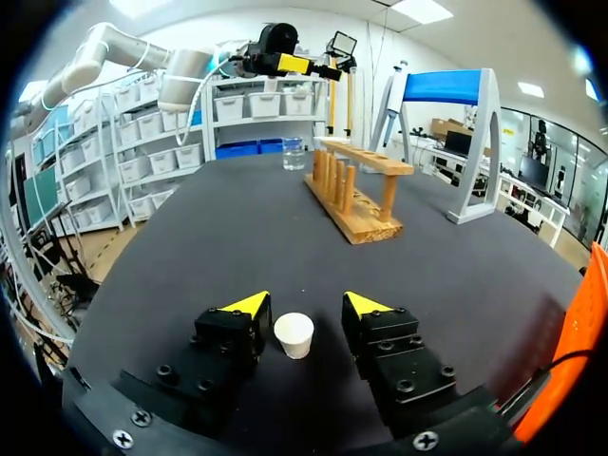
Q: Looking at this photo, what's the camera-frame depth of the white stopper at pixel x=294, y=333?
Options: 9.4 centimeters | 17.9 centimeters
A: 9.4 centimeters
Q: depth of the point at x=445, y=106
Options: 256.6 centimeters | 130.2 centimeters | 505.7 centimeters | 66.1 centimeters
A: 256.6 centimeters
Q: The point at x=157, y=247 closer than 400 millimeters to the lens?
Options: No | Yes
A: Yes
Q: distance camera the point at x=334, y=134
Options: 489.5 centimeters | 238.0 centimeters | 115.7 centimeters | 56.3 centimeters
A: 238.0 centimeters
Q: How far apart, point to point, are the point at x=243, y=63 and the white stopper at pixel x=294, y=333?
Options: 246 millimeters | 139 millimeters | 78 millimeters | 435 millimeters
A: 435 millimeters
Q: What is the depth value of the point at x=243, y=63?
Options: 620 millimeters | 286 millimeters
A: 286 millimeters
